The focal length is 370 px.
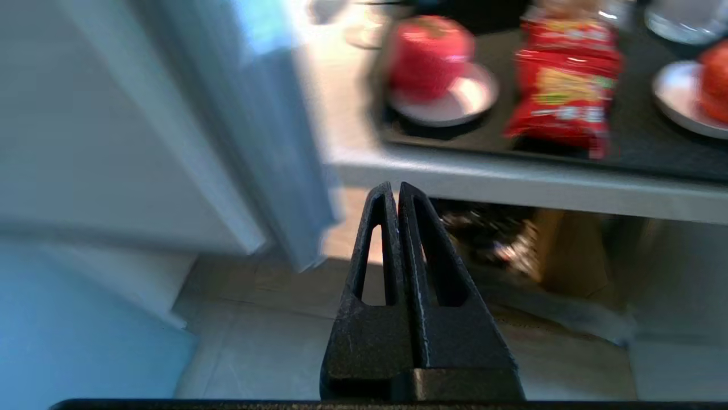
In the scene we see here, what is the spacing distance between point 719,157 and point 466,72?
0.806 feet

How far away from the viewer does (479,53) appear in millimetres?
438

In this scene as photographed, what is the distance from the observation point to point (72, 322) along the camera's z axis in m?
0.700

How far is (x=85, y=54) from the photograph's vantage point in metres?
0.175

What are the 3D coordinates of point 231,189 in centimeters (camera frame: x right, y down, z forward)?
(-9.8, -1.3, 27.1)

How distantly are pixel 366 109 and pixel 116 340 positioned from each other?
0.789 m

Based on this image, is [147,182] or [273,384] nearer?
[147,182]

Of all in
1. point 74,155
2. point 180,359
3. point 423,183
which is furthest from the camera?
point 180,359

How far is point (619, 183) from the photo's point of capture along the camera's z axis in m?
0.327

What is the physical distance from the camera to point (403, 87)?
0.397 meters

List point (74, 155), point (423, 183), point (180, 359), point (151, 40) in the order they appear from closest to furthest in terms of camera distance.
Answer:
point (151, 40), point (74, 155), point (423, 183), point (180, 359)

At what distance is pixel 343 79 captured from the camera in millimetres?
451

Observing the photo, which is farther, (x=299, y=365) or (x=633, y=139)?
(x=299, y=365)

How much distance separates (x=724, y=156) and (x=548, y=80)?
6.61 inches

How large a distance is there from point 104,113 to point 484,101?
333mm

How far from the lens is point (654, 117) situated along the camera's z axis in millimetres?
348

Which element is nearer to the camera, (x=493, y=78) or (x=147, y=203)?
(x=147, y=203)

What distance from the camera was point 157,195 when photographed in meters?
0.275

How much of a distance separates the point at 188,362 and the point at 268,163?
105.9cm

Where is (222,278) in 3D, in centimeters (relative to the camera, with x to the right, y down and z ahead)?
(-48.5, 24.3, 124.9)

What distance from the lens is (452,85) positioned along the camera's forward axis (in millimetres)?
393

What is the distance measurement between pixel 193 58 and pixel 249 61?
0.029 meters

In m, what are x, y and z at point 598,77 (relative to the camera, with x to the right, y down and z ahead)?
(0.210, -0.117, 0.325)
